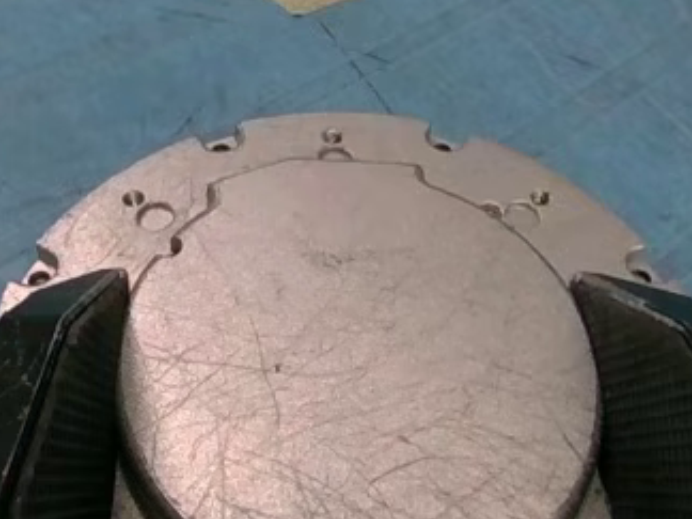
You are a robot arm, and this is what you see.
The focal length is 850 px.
Compute the norm of the vector from the motor housing at (344, 406) to pixel (646, 165).
Approximately 4.7 in
Compute the norm of the vector from pixel (500, 458) to pixel (287, 263).
Approximately 1.3 in
Compute the norm of the vector from pixel (208, 199) to pixel (344, 122).
Approximately 1.1 in
Compute the norm of the vector from pixel (167, 203) to pixel (498, 154).
Approximately 1.9 in
Depth to the motor housing at (344, 406), please.
Approximately 3.6 in
Estimate the distance from the camera to pixel (646, 165).
Approximately 7.3 in
